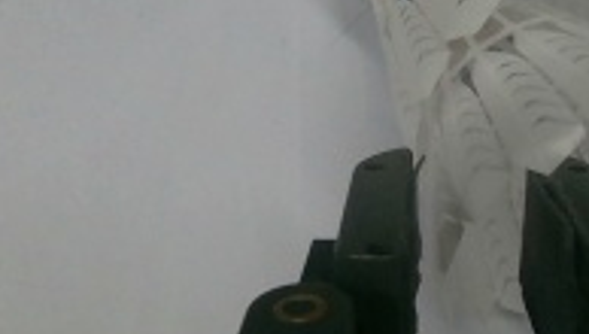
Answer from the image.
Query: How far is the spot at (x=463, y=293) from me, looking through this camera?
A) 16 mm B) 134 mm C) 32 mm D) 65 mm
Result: B
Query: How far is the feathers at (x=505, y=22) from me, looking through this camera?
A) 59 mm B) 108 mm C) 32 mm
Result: B
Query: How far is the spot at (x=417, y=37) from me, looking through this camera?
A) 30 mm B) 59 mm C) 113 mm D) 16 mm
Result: C
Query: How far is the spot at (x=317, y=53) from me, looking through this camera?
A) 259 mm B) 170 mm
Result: B
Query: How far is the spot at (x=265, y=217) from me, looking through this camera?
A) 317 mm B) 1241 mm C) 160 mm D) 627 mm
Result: C
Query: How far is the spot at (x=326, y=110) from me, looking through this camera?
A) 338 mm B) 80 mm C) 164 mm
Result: C
